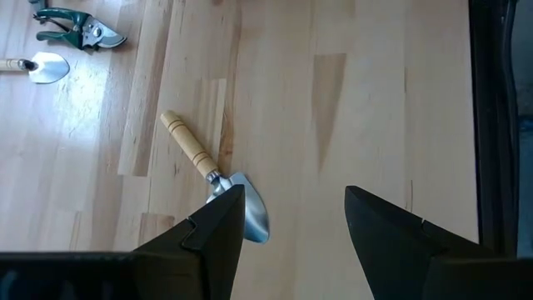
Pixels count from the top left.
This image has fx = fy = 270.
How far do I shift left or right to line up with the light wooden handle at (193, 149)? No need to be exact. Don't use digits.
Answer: nine centimetres to the left
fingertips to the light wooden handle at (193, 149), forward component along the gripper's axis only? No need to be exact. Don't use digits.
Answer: seventeen centimetres
